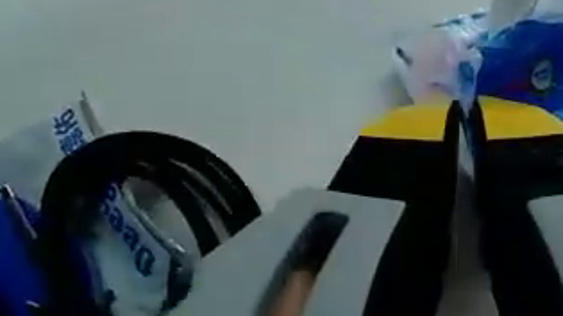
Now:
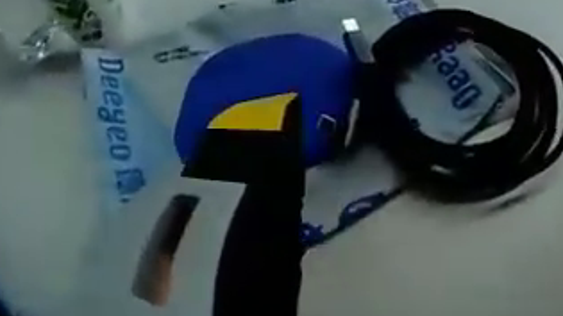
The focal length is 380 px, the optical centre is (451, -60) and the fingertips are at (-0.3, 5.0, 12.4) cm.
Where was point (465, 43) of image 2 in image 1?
[123, 187]
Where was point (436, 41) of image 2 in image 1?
[99, 186]
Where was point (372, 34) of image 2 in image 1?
[39, 192]
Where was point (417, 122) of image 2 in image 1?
[114, 293]
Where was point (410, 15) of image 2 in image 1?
[70, 152]
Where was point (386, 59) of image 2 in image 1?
[55, 225]
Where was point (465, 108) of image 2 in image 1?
[148, 274]
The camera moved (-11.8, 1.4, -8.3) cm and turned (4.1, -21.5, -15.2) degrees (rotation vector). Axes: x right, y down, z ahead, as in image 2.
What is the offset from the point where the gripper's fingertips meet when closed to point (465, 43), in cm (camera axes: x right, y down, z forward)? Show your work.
Same point in image 1: (123, 187)
Lens distortion: too large to triangulate
Depth by eye: about 20.0 cm
Right of the camera: about 0.7 cm
Down from the camera: about 5.6 cm
Offset = (right, down, depth) - fingertips = (0.7, 5.6, 20.0) - (-0.3, 5.0, 12.4) = (1.0, 0.6, 7.6) cm
If I closed now, would that point be between the fingertips? no
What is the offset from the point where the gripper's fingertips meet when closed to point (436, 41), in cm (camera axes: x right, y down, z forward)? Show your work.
Same point in image 1: (99, 186)
Lens distortion: too large to triangulate
Depth by eye: about 20.1 cm
Right of the camera: about -0.8 cm
Down from the camera: about 5.5 cm
Offset = (right, down, depth) - fingertips = (-0.8, 5.5, 20.1) - (-0.3, 5.0, 12.4) = (-0.5, 0.5, 7.7) cm
If I closed now, would that point be between the fingertips? no
